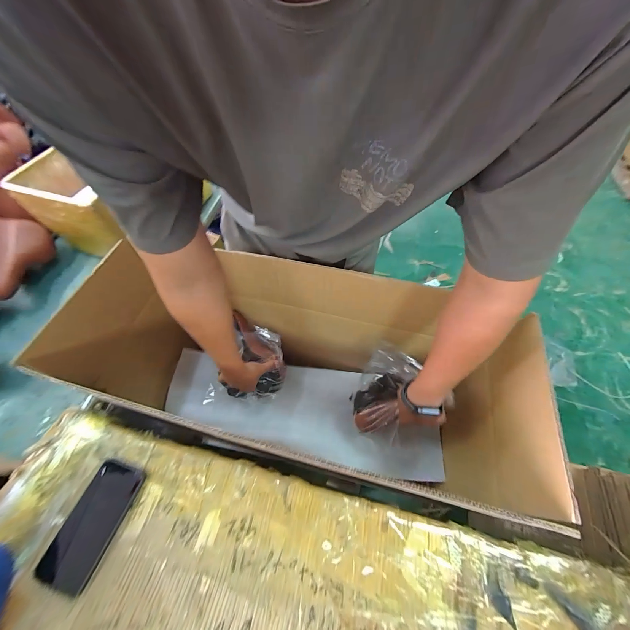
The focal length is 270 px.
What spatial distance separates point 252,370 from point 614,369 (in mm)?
1747

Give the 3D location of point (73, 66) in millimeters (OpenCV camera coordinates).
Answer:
(-160, -164, 177)

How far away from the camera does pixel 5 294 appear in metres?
0.70

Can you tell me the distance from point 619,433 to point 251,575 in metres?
1.60

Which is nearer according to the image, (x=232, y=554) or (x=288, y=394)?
(x=232, y=554)

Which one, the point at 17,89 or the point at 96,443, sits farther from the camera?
the point at 96,443

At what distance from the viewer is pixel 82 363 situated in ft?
1.73

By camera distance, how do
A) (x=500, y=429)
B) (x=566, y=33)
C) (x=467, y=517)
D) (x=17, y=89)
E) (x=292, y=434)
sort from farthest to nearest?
(x=467, y=517), (x=292, y=434), (x=500, y=429), (x=17, y=89), (x=566, y=33)

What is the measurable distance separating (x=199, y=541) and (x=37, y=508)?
266 mm

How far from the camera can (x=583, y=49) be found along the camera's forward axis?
15.3 cm

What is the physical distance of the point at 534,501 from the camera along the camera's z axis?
366 mm

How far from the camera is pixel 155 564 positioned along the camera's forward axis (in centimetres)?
40.6

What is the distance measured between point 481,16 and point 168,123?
0.23 meters

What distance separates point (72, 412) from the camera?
1.694 feet

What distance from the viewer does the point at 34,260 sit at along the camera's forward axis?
0.78 meters

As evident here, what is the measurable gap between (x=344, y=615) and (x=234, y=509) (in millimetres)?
209

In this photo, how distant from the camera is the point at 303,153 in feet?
0.83

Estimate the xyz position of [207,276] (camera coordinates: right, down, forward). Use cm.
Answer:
(-16.0, -5.8, 39.7)

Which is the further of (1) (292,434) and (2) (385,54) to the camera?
(1) (292,434)

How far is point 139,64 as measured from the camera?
18.6 cm

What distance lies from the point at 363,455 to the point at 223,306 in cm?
55.5

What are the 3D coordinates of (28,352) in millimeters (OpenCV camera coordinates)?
(-475, 63, 444)

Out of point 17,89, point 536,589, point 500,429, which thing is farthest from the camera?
point 500,429
